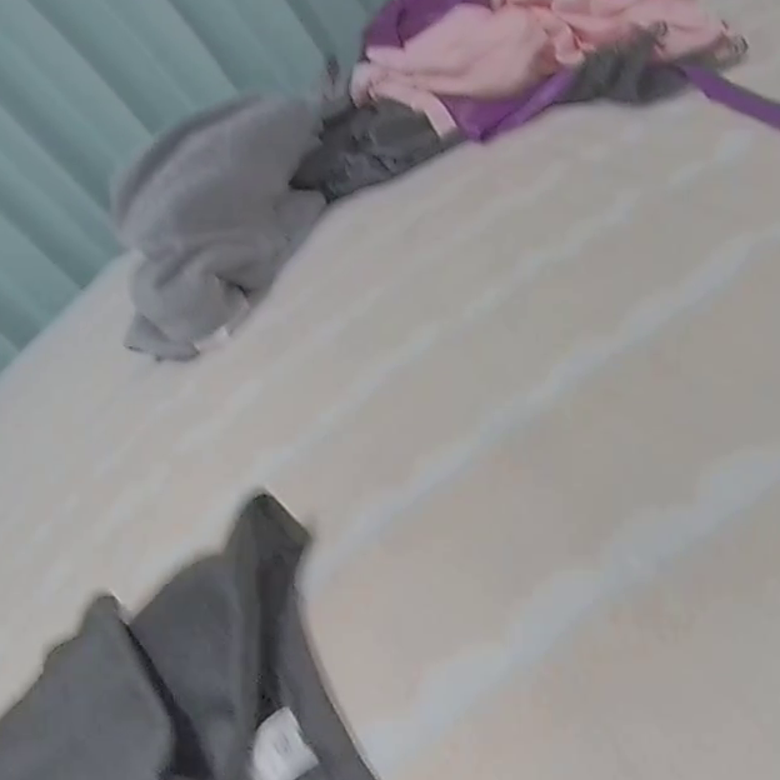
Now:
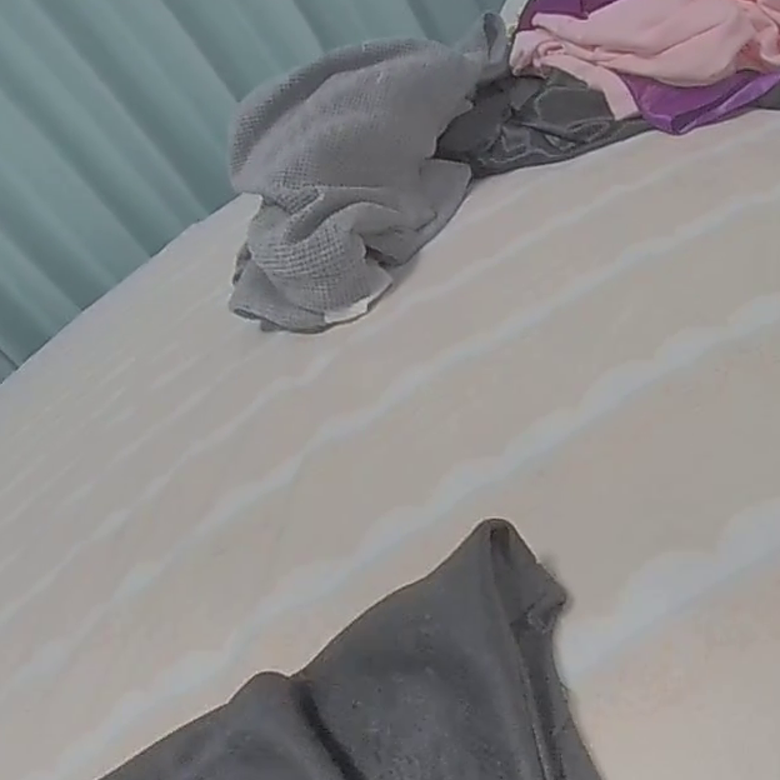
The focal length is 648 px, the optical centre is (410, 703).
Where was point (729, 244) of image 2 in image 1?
[483, 242]
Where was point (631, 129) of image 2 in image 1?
[449, 143]
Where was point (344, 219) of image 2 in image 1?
[199, 263]
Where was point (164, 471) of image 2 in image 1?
[77, 490]
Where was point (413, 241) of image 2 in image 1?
[269, 269]
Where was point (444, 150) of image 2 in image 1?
[298, 183]
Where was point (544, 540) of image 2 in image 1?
[302, 501]
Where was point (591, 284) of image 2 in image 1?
[379, 294]
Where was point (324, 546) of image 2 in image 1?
[174, 530]
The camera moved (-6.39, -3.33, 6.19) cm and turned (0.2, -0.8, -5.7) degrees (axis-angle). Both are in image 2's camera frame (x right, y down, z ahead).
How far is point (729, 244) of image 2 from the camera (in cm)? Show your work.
Same point in image 1: (483, 242)
Lens distortion: too large to triangulate
Estimated depth ≈ 20.3 cm
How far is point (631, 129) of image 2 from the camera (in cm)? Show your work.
Same point in image 1: (449, 143)
Lens distortion: too large to triangulate
Estimated depth ≈ 30.8 cm
